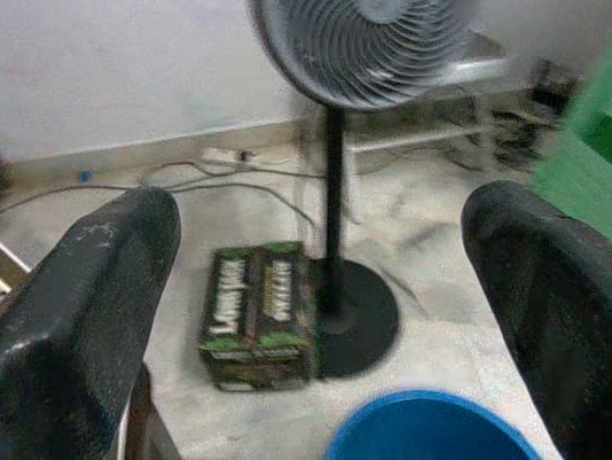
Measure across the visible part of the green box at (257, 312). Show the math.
True span: about 25.8 cm
Opposite edges: (256, 246), (259, 389)
Apparent span = sqrt((259 - 256)^2 + (389 - 246)^2) = 143 px
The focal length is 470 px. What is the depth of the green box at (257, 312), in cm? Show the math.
Depth = focal length * true span / apparent span = 470 * 25.8 / 143 = 84.8 cm
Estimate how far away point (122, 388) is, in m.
0.08
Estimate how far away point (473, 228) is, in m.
0.10
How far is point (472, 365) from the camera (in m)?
0.89
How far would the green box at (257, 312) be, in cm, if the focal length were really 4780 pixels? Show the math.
Depth = focal length * true span / apparent span = 4780 * 25.8 / 143 = 862.4 cm
